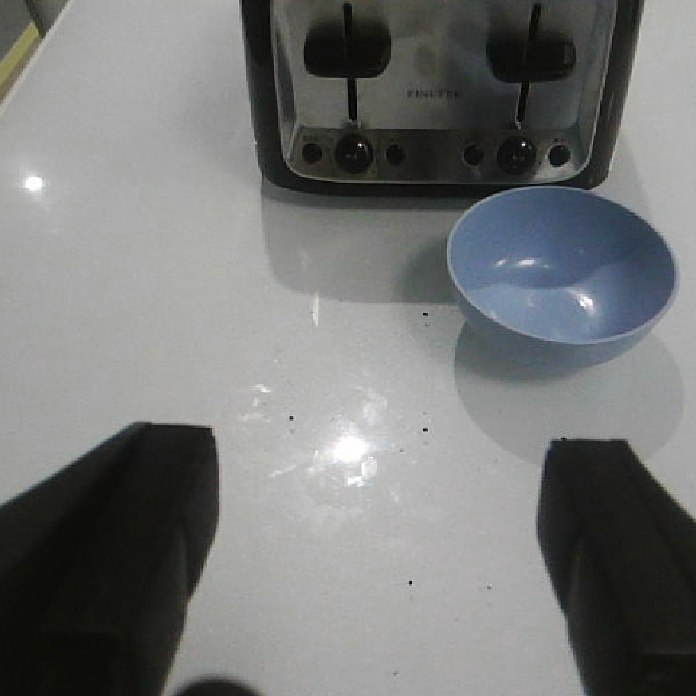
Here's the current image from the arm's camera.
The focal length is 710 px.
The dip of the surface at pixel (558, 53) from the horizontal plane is 18°.
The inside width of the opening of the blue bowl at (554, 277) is 5.1 inches.
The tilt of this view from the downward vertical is 40°.
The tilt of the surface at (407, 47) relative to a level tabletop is 88°.
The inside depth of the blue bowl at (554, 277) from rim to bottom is 2.2 inches.
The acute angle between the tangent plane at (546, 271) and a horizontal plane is 39°.
